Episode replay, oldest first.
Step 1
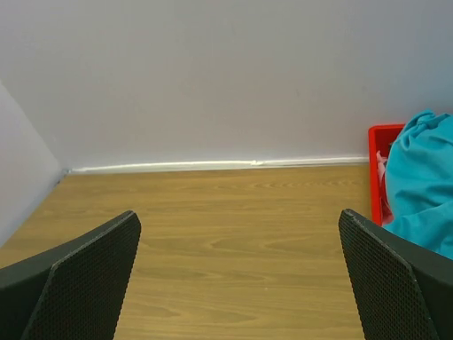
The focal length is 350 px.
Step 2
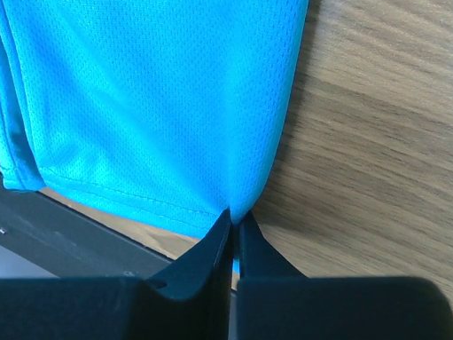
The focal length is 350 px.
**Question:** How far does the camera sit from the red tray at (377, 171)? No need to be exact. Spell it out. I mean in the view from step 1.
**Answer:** twenty-five inches

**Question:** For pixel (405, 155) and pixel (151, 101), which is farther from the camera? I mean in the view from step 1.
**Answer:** pixel (151, 101)

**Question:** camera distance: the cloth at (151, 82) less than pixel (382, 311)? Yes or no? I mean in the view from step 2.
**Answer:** no

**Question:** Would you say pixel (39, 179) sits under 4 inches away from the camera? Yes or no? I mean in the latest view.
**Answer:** no

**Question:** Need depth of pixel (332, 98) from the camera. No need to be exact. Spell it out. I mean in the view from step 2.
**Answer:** four inches

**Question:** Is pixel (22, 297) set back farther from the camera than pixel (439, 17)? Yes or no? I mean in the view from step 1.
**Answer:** no

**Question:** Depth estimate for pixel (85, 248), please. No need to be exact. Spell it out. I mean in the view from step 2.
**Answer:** ten inches

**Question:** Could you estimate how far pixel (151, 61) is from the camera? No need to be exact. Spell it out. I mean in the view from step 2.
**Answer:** four inches

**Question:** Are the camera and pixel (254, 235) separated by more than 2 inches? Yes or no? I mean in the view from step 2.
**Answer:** yes

